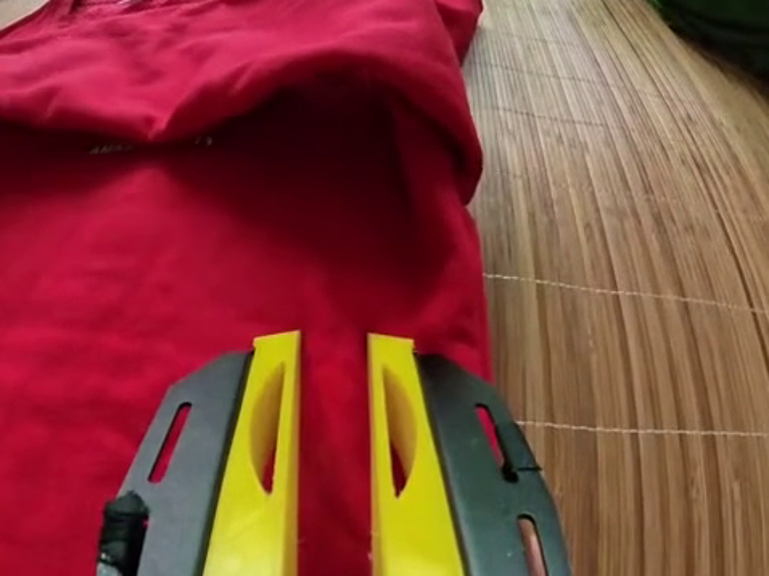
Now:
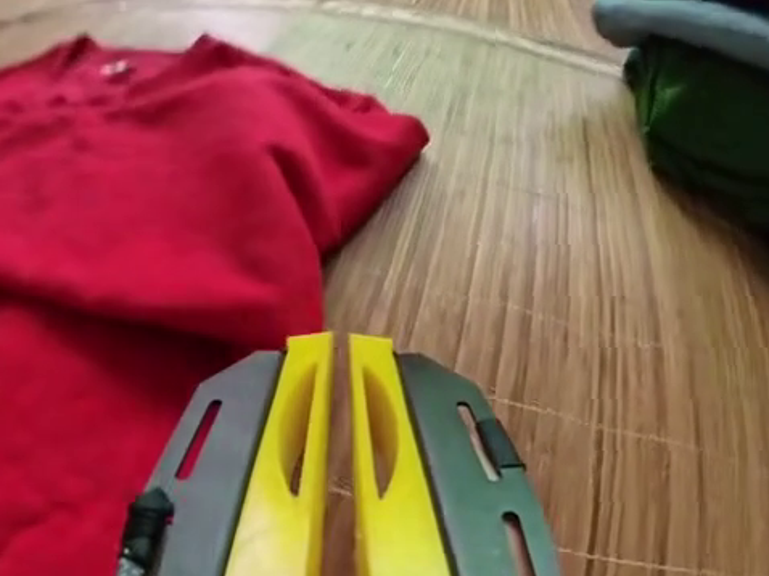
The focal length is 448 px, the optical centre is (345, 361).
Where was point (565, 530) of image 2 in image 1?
[727, 295]
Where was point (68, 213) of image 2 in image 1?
[146, 104]
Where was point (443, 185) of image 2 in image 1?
[509, 46]
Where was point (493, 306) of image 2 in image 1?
[596, 130]
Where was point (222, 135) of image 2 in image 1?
[306, 9]
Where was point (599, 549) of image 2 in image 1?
[756, 308]
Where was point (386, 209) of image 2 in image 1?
[470, 66]
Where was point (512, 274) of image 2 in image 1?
[599, 106]
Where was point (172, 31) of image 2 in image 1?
out of view
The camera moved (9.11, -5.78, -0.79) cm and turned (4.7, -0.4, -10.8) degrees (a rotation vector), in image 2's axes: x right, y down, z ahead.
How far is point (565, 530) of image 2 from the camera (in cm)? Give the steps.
Match in image 1: (727, 295)
Lens distortion: too large to triangulate
Depth ≈ 17.8 cm
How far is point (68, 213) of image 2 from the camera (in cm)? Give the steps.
Match in image 1: (146, 104)
Lens distortion: too large to triangulate
Depth ≈ 25.0 cm
